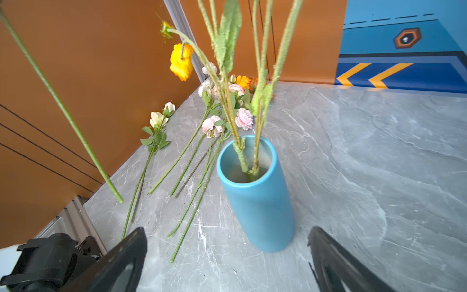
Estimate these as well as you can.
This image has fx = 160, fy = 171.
The drooping yellow poppy near [180, 66] vs. the blue vase near [260, 199] — which is nearer the gripper? Answer in JSON.
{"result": "blue vase"}

